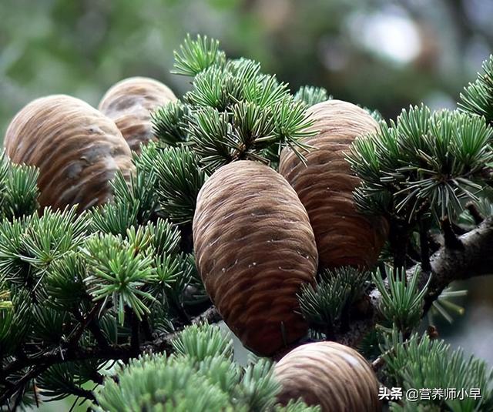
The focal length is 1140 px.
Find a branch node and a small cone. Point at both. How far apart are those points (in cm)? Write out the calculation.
Branch node: pixel (450, 235), depth ≈ 52.6 cm
Small cone: pixel (135, 107), depth ≈ 63.0 cm
Offset in the image plane ≈ 17.0 cm
Depth offset = 63.0 - 52.6 = 10.4 cm
Distance = √(offset in the image plane² + depth offset²) = √(17.0² + 10.4²) = 19.9 cm
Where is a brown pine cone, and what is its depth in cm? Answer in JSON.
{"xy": [255, 252], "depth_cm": 47.8}
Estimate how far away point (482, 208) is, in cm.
56.8
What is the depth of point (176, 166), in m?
0.540
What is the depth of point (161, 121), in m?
0.580
